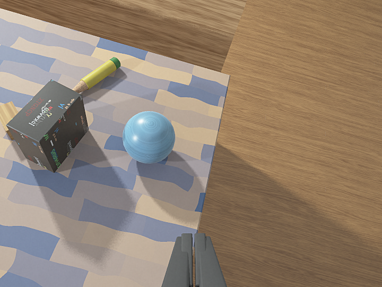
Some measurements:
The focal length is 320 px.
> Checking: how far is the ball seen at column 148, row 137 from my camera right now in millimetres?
Approximately 374 mm
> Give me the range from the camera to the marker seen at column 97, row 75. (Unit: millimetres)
Approximately 464 mm
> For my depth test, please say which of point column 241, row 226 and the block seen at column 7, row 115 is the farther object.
Point column 241, row 226
